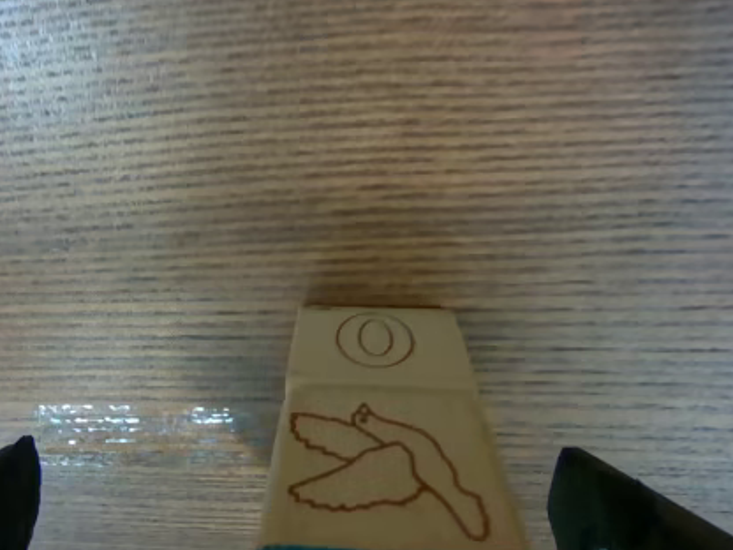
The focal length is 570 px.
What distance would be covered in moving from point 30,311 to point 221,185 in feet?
0.175

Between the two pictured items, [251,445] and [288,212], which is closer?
[288,212]

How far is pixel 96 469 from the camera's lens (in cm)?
13.5

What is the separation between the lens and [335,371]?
0.093 meters

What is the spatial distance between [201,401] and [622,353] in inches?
3.55

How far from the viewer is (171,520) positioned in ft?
0.464

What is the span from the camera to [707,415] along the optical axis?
129 millimetres

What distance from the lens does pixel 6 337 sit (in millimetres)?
120

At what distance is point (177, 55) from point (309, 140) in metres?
0.028

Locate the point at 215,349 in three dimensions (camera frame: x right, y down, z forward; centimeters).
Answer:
(-3.3, 1.6, 12.2)

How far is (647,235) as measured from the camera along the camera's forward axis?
0.114 meters

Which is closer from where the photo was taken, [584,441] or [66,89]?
[66,89]

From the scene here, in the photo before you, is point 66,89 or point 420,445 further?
point 66,89

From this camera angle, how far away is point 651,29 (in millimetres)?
99

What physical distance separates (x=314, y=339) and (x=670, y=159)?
0.233 feet

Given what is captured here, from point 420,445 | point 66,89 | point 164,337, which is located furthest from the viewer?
point 164,337

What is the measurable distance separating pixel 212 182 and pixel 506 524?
7.6cm

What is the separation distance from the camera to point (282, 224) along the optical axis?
11.1 centimetres

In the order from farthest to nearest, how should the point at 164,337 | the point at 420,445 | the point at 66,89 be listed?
the point at 164,337, the point at 66,89, the point at 420,445

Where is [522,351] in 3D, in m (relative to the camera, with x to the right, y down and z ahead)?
(0.032, 0.016, 0.123)

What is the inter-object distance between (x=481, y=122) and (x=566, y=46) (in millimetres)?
18

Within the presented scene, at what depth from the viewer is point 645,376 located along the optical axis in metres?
0.126

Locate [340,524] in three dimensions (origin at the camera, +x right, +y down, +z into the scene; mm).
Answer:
(-3, 28, 65)
